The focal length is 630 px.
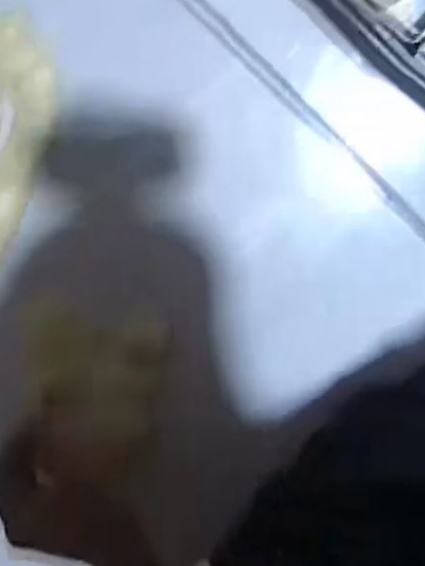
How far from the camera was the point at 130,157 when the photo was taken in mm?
553

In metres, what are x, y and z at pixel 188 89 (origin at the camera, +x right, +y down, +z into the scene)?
(-0.022, -0.172, 0.535)

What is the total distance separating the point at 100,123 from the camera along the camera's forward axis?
0.541 metres

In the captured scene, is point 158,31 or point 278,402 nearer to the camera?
point 158,31

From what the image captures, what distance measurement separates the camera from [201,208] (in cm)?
56.8

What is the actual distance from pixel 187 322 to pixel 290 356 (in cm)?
9.7

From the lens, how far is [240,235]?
1.870ft

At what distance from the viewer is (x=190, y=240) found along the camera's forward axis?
57.5 cm

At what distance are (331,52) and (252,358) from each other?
281mm

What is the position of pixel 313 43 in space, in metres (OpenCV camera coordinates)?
(0.089, -0.210, 0.526)

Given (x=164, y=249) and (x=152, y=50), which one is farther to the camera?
(x=164, y=249)

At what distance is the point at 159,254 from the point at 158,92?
0.483 feet

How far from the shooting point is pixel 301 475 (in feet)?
1.926

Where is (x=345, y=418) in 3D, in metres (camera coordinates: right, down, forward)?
(0.114, 0.113, 0.581)

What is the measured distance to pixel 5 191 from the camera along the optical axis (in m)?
0.536

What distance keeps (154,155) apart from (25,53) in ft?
0.467

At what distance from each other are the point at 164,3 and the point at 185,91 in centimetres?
7.8

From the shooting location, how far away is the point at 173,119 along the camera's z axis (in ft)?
1.787

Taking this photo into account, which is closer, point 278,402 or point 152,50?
point 152,50

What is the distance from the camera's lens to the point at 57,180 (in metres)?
0.543

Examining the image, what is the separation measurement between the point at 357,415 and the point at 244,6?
0.367 metres
